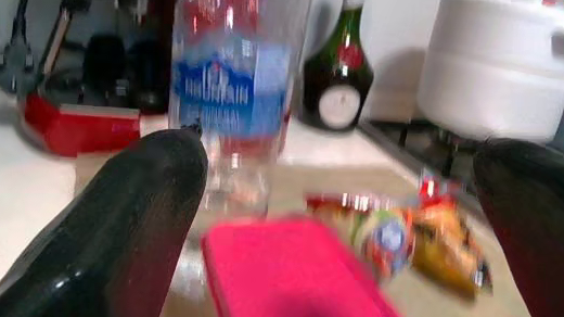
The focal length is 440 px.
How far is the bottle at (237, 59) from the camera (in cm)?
22.0
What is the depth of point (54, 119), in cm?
36.5
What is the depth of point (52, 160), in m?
0.37
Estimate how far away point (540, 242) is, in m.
0.08
